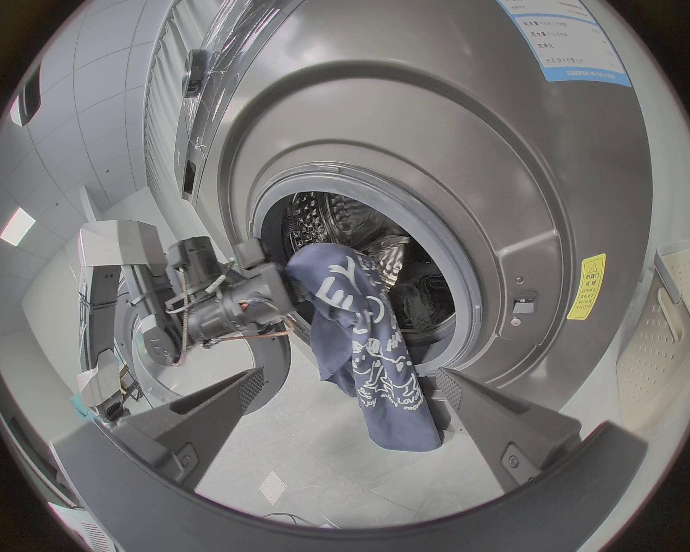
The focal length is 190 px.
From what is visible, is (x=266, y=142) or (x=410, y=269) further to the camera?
(x=410, y=269)

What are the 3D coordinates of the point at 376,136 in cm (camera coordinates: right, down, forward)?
(2.0, -8.9, 10.2)

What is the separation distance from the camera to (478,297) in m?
0.123

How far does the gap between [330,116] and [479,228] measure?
0.125 meters

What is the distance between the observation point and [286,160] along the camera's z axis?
15.0 cm

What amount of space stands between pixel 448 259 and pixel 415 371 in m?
0.194

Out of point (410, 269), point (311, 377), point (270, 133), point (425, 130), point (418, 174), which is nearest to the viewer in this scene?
point (425, 130)

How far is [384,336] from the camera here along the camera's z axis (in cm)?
22.0

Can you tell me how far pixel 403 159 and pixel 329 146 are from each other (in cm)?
5.7

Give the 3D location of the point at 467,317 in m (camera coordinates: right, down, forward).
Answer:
(0.102, 0.034, 0.137)

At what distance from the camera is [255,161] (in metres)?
0.167

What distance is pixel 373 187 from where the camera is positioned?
0.121m

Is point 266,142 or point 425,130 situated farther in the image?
point 266,142

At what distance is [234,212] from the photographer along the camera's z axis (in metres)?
0.253

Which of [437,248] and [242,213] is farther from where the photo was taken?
[242,213]

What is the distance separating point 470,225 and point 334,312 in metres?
0.158

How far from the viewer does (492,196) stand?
86 millimetres

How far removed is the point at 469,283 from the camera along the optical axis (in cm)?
12.2

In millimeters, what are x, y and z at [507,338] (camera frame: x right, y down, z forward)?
(146, 57, 130)

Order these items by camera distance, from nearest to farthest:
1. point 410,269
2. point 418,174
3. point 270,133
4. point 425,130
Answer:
point 425,130, point 418,174, point 270,133, point 410,269

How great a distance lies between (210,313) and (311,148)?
0.629ft

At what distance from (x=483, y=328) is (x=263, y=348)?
0.383m

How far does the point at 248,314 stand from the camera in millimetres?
182
